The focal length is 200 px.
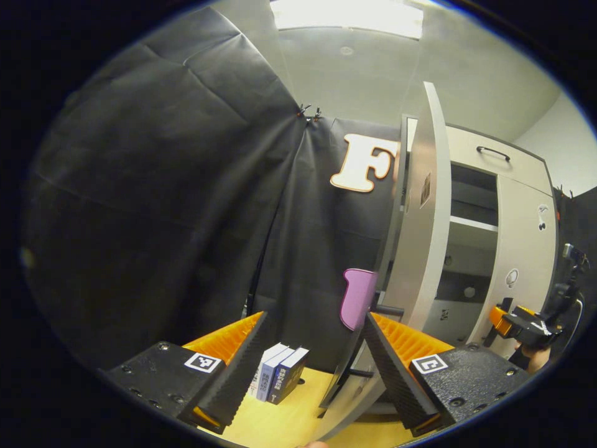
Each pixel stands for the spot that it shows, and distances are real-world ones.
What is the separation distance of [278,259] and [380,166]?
0.534 meters

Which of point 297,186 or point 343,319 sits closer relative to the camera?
point 343,319

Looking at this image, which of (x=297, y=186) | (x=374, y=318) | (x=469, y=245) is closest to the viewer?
(x=374, y=318)

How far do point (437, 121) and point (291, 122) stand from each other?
27.05 inches

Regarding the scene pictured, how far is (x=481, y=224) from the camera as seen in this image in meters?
0.285

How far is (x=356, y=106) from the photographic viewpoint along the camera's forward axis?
5.789 ft

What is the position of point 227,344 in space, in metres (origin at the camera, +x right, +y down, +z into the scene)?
(-0.044, 0.078, 0.090)

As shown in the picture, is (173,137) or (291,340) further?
(291,340)

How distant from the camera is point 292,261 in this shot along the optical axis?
696 millimetres

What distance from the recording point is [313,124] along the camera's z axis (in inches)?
33.44

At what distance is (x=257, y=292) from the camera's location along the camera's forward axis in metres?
0.659

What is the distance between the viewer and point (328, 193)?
727mm

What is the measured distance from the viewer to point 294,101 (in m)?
0.713

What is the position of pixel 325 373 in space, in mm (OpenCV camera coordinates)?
(101, 789, 673)

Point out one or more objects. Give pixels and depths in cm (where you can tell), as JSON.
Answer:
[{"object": "dark handle", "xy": [389, 309], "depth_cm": 15.1}, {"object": "yellow tabletop", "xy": [288, 423]}]

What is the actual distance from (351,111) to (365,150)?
5.327ft

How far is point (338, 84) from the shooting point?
1573 mm

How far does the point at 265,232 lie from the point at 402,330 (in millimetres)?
574
